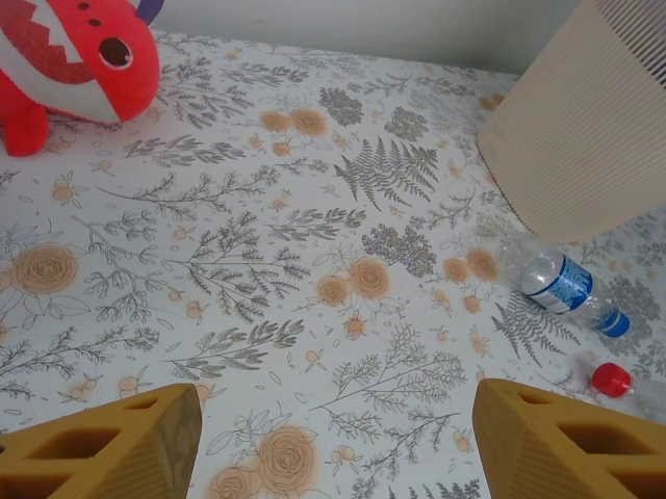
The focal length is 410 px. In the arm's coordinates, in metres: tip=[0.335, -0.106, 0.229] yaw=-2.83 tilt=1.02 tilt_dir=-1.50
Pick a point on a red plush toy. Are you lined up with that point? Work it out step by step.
Red plush toy: at (77, 57)
Going straight down, the gripper lands at: (219, 460)
Error right in the image ~ -0.144 m
Error up in the image ~ 0.257 m
Image right, in the arm's axes = (cos(yaw), sin(yaw)) = (cos(-2.83), sin(-2.83)) = (-0.952, -0.307)
Image up, in the arm's axes = (-sin(yaw), cos(yaw)) = (0.307, -0.952)
Move = error right * image right + error up * image up = -0.144 * (-0.952, -0.307) + 0.257 * (0.307, -0.952) = (0.216, -0.200) m
New position = tip + move = (0.335, -0.106) + (0.216, -0.200) = (0.551, -0.306) m
Length of the move = sqrt(0.216**2 + (-0.200)**2) = 0.294 m
Lined up (within 0.02 m)? 0.294 >= 0.02, so no
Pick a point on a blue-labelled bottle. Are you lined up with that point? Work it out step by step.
Blue-labelled bottle: at (535, 267)
Going straight down, the gripper lands at: (219, 460)
Error right in the image ~ 0.293 m
Error up in the image ~ 0.180 m
Image right, in the arm's axes = (cos(yaw), sin(yaw)) = (cos(-2.83), sin(-2.83)) = (-0.952, -0.307)
Image up, in the arm's axes = (-sin(yaw), cos(yaw)) = (0.307, -0.952)
Move = error right * image right + error up * image up = 0.293 * (-0.952, -0.307) + 0.180 * (0.307, -0.952) = (-0.224, -0.261) m
New position = tip + move = (0.335, -0.106) + (-0.224, -0.261) = (0.111, -0.367) m
Length of the move = sqrt((-0.224)**2 + (-0.261)**2) = 0.344 m
Lined up (within 0.02 m)? 0.344 >= 0.02, so no
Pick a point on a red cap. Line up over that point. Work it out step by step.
Red cap: at (611, 379)
Going straight down, the gripper lands at: (219, 460)
Error right in the image ~ 0.367 m
Error up in the image ~ 0.073 m
Image right, in the arm's axes = (cos(yaw), sin(yaw)) = (cos(-2.83), sin(-2.83)) = (-0.952, -0.307)
Image up, in the arm's axes = (-sin(yaw), cos(yaw)) = (0.307, -0.952)
Move = error right * image right + error up * image up = 0.367 * (-0.952, -0.307) + 0.073 * (0.307, -0.952) = (-0.327, -0.182) m
New position = tip + move = (0.335, -0.106) + (-0.327, -0.182) = (0.008, -0.288) m
Length of the move = sqrt((-0.327)**2 + (-0.182)**2) = 0.374 m
Lined up before moving (within 0.02 m)? 0.374 >= 0.02, so no
